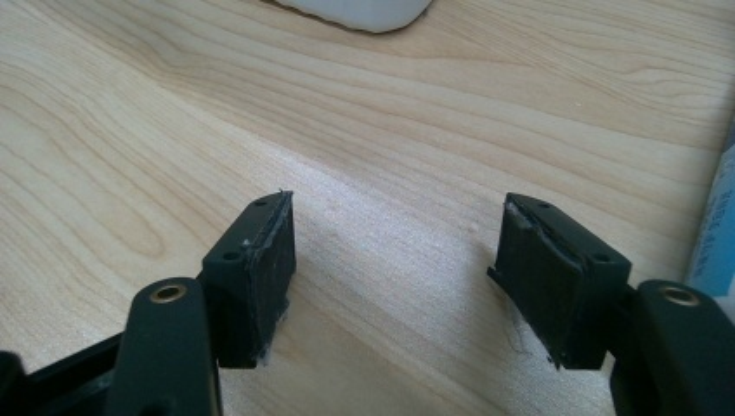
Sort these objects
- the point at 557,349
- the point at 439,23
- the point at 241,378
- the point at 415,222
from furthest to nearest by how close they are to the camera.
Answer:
the point at 439,23 → the point at 415,222 → the point at 241,378 → the point at 557,349

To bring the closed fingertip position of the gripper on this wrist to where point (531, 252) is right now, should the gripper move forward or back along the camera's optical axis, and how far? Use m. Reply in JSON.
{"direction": "back", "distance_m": 0.033}

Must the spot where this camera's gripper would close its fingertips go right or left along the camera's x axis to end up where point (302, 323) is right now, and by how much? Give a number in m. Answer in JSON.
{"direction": "left", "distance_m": 0.026}

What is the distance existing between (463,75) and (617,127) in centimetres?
5.8

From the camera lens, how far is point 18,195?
119 mm

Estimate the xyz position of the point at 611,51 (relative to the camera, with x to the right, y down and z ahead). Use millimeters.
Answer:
(100, -64, 152)

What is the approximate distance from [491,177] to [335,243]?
2.15 inches

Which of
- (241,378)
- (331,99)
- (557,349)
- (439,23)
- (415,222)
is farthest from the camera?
(439,23)

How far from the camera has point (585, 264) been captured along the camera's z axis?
2.55 inches

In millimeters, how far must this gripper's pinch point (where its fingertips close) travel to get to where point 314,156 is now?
38

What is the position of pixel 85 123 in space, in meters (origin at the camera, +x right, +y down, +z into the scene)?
(-0.100, -0.030, 0.133)

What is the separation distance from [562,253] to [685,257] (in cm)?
6.8

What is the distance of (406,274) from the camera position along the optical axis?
106 mm

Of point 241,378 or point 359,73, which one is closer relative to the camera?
point 241,378

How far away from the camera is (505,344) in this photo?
0.318ft

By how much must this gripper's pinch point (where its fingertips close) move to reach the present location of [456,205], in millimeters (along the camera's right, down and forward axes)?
(19, -7, 5)

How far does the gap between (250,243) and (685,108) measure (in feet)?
0.525

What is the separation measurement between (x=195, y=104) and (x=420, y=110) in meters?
0.082

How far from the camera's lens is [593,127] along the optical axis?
0.133 m

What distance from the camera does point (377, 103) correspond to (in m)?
0.138

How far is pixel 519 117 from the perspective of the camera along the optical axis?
0.443 feet

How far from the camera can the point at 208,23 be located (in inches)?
6.29

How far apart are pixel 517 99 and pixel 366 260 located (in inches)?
3.32

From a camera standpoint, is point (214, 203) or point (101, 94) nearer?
point (214, 203)

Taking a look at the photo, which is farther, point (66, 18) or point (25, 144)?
point (66, 18)

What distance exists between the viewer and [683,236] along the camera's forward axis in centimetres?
11.2

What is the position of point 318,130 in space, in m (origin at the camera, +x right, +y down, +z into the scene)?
(-0.017, -0.027, 0.131)
